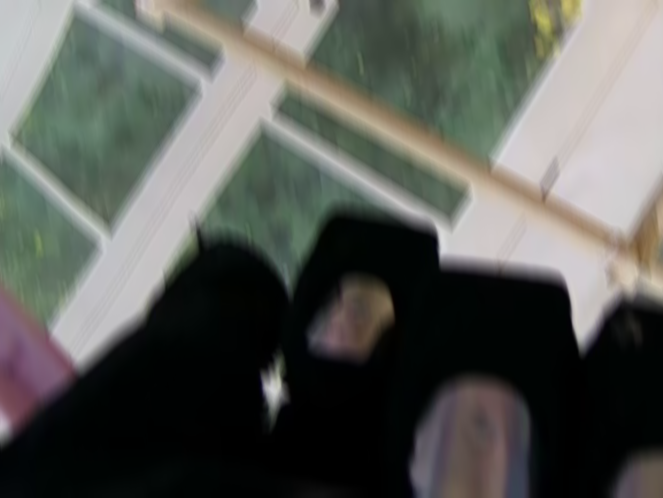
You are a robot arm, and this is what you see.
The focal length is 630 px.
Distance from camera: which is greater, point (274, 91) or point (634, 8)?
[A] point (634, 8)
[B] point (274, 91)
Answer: B
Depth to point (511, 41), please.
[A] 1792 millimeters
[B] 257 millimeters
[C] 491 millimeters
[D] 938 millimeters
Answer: C
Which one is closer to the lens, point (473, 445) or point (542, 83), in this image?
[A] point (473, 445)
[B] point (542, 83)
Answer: A
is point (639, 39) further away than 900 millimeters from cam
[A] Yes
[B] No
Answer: B
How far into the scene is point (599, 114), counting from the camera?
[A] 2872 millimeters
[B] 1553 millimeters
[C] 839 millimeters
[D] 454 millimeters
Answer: D
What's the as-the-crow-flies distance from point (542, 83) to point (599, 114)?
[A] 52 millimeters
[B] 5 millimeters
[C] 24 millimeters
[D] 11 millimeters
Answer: A
